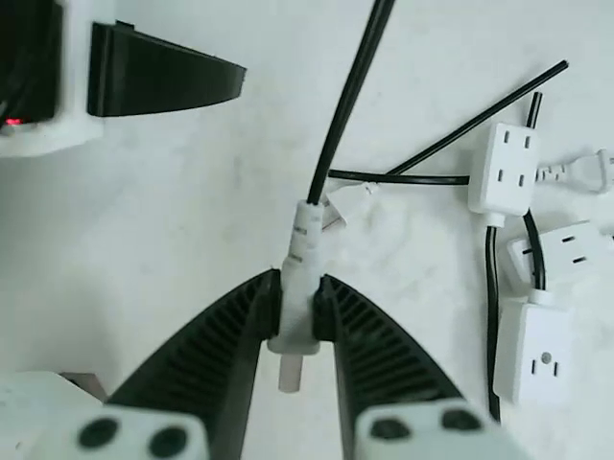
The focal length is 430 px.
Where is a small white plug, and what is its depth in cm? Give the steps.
Location: (343, 203)
Edges: (345, 187), (353, 218)
Size in pixels = sqrt((353 - 345)^2 + (218 - 187)^2) = 32 px
Real size: about 2.1 cm
Distance from the camera = focal length * real size / size in pixels = 430 * 2.1 / 32 = 28.2 cm
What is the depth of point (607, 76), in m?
0.284
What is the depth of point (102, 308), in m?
0.274
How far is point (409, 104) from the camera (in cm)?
29.4
